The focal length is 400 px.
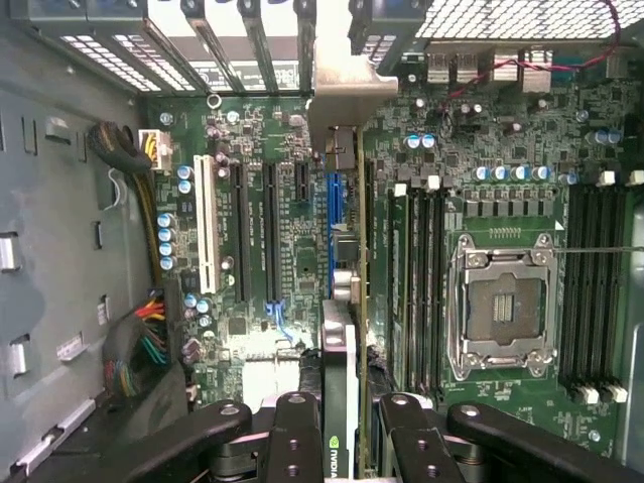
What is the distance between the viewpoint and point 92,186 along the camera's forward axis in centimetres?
19.5

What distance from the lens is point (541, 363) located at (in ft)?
0.901

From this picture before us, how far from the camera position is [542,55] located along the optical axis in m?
0.227

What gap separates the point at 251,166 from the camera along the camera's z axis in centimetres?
25.5

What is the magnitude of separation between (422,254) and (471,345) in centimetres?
7.2

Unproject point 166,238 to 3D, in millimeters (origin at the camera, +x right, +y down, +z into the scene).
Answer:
(-98, -2, 249)

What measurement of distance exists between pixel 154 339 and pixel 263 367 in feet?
0.243

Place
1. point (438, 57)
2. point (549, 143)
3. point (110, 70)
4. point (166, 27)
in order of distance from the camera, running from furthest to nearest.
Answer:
point (549, 143), point (438, 57), point (110, 70), point (166, 27)

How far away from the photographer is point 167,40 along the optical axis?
0.165 metres

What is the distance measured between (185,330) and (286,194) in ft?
0.370

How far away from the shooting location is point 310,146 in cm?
25.6

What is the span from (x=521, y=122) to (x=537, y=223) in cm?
6.8

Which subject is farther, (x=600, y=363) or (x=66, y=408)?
(x=600, y=363)

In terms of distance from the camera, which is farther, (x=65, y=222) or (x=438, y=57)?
(x=438, y=57)

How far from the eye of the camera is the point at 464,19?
0.192m

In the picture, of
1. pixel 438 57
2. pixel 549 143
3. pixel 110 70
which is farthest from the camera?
pixel 549 143

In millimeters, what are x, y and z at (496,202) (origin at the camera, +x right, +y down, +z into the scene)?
(115, -26, 261)

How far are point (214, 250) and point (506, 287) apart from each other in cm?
19.6

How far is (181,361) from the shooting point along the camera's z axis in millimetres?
256

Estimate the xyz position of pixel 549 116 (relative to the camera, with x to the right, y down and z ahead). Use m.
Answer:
(0.151, -0.083, 0.261)

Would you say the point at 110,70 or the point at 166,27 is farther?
the point at 110,70

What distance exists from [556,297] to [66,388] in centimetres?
29.4

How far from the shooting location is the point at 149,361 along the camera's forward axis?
0.757 ft
